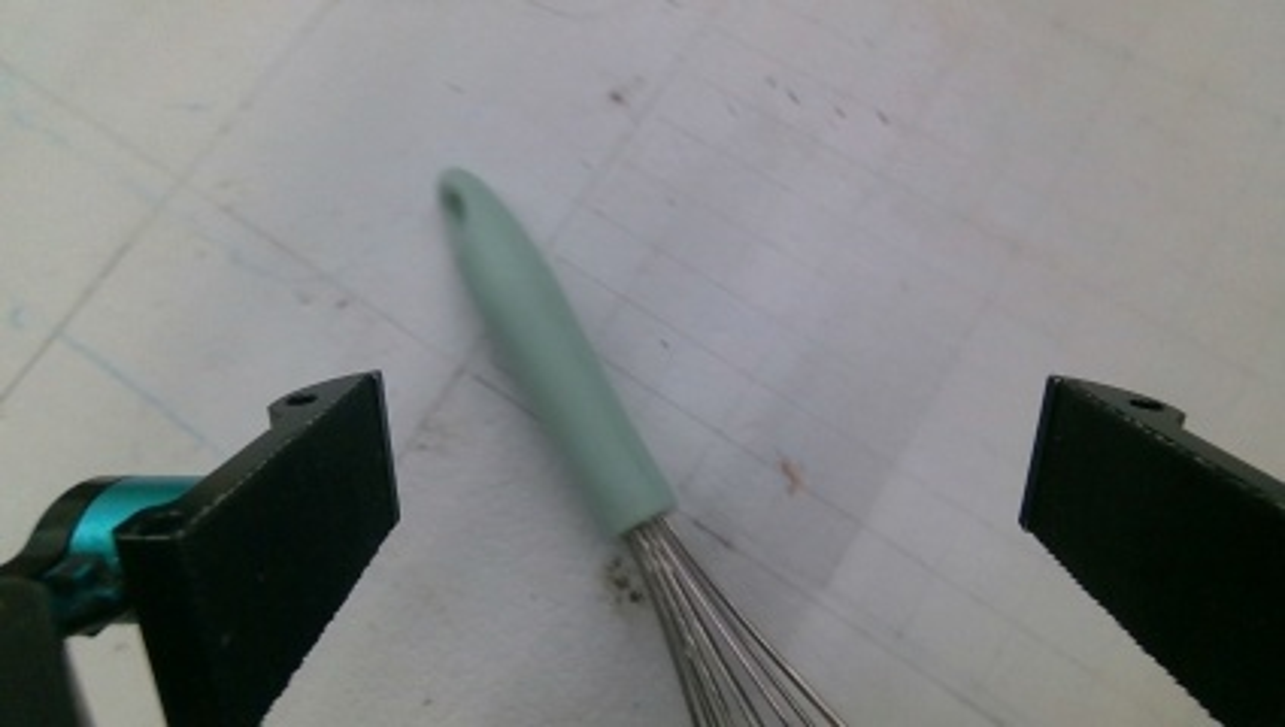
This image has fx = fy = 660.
* **viewer distance to the handle at (516, 289):** 20.2 cm.
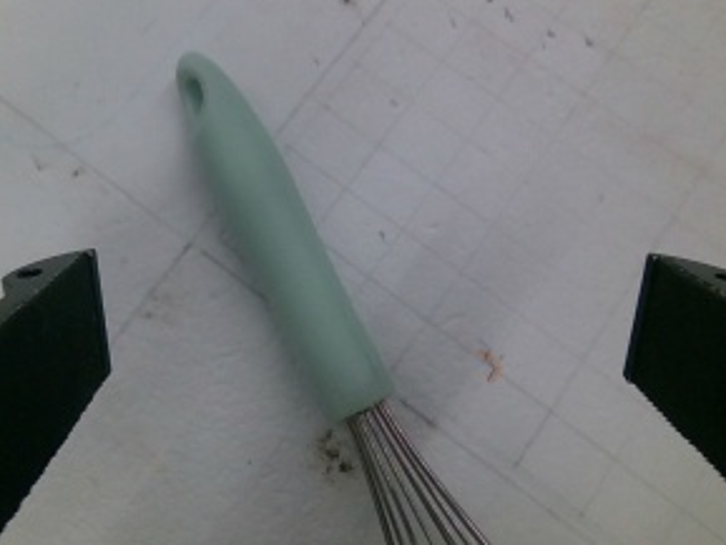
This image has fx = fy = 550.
* **viewer distance to the handle at (282, 252):** 16.9 cm.
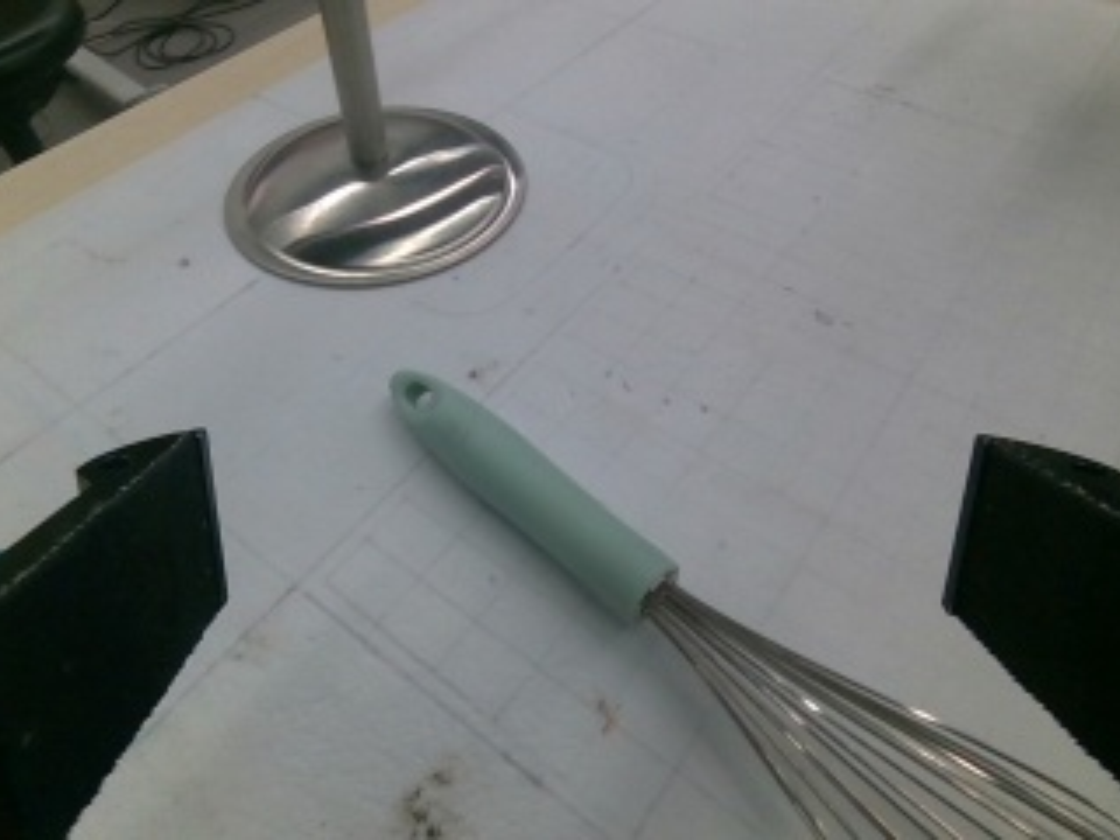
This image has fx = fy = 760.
* **viewer distance to the handle at (484, 453):** 25.1 cm.
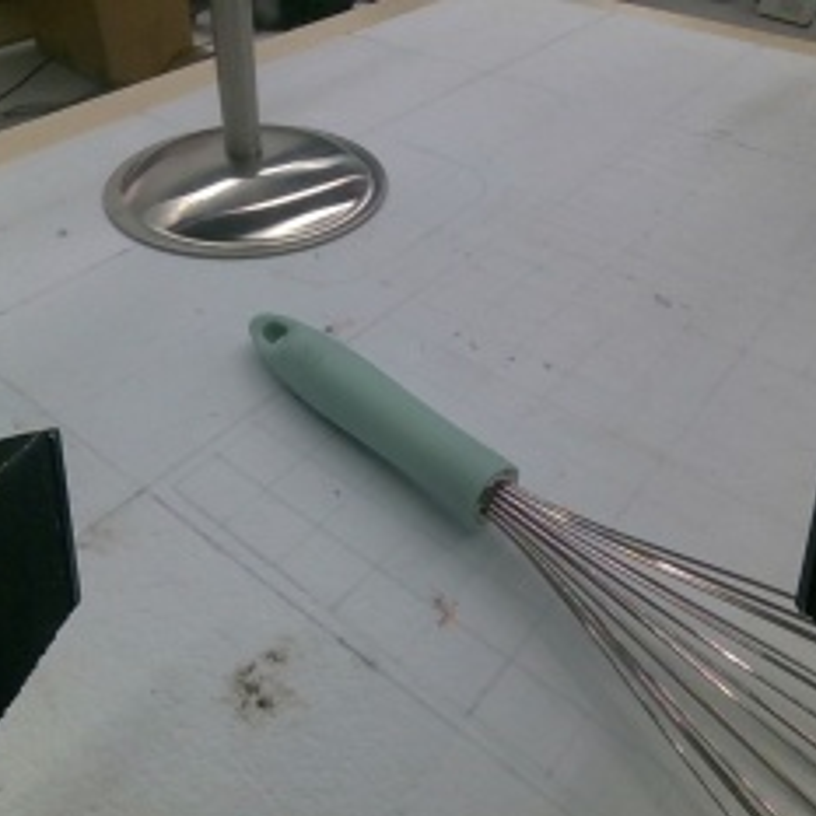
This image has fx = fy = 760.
* **viewer distance to the handle at (358, 397):** 25.7 cm.
